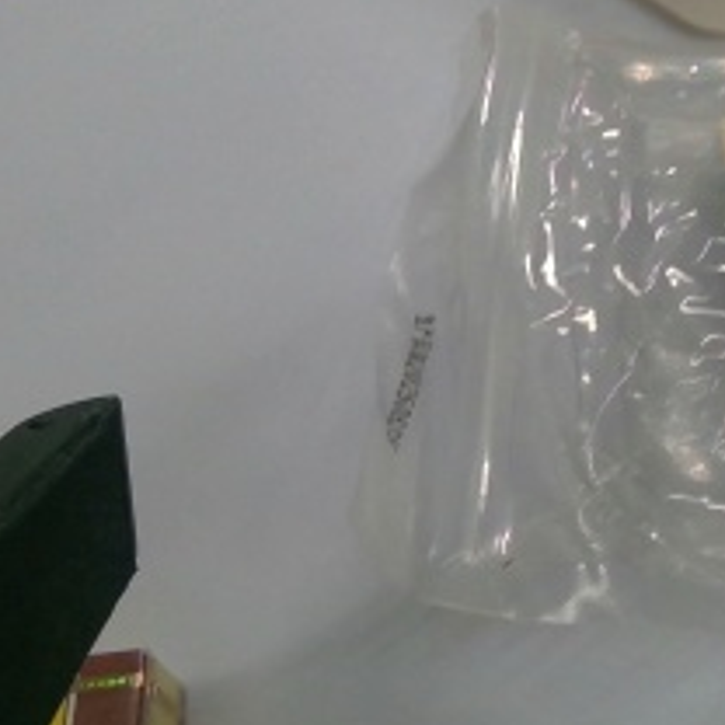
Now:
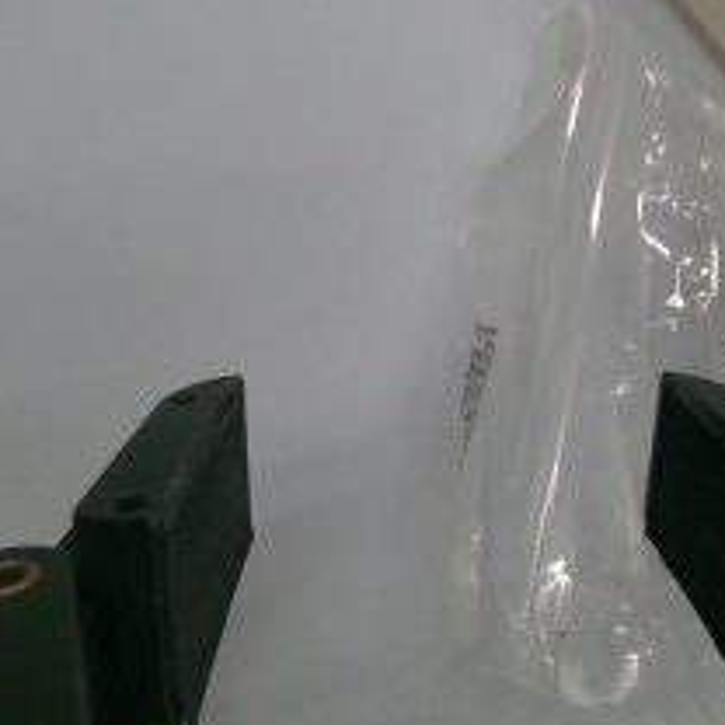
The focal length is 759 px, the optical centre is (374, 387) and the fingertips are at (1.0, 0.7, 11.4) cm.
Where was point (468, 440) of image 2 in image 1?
[409, 417]
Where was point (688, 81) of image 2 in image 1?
[607, 40]
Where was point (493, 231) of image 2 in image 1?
[426, 231]
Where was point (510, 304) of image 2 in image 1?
[440, 291]
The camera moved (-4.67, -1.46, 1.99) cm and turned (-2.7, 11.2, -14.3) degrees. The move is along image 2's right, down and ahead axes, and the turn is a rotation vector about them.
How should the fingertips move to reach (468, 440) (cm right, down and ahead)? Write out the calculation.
In image 1: (409, 417)
Lens distortion: small
Without the rotation = (409, 417) rotated by (2.7, -11.2, 14.3) degrees = (257, 371)
Shift in x = 257 - 468 = -211 px
Pixels from centre = 257 - 374 = -117 px
Depth = (focal length * move right - pixels from centre * move ahead) / shift = (759 * (-4.67) - (-117) * 1.99) / (-211) = (-3544.53 - (-232.83)) / (-211) = -3311.7 / (-211) = 15.7 cm
Right of the camera = (x - centre x) * depth / focal length = (468 - 374) * 15.7 / 759 = 1.9 cm
Down from the camera = (y - centre y) * depth / focal length = (440 - 387) * 15.7 / 759 = 1.1 cm
From the fingertips = (right, down, depth) - fingertips = (1.9, 1.1, 15.7) - (1.0, 0.7, 11.4) = (0.9, 0.4, 4.3) cm
If I closed now, would that point be between the fingertips? no
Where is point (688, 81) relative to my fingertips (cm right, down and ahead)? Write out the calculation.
In image 1: (607, 40)
Lens distortion: small
Without the rotation = (607, 40) rotated by (2.7, -11.2, 14.3) degrees = (536, 64)
Shift in x = 536 - 688 = -152 px
Pixels from centre = 536 - 374 = 162 px
Depth = (focal length * move right - pixels from centre * move ahead) / shift = (759 * (-4.67) - 162 * 1.99) / (-152) = (-3544.53 - 322.38) / (-152) = -3866.91 / (-152) = 25.4 cm
Right of the camera = (x - centre x) * depth / focal length = (688 - 374) * 25.4 / 759 = 10.5 cm
Down from the camera = (y - centre y) * depth / focal length = (81 - 387) * 25.4 / 759 = -10.2 cm
From the fingertips = (right, down, depth) - fingertips = (10.5, -10.2, 25.4) - (1.0, 0.7, 11.4) = (9.5, -10.9, 14.0) cm
If I closed now, would that point be between the fingertips? no
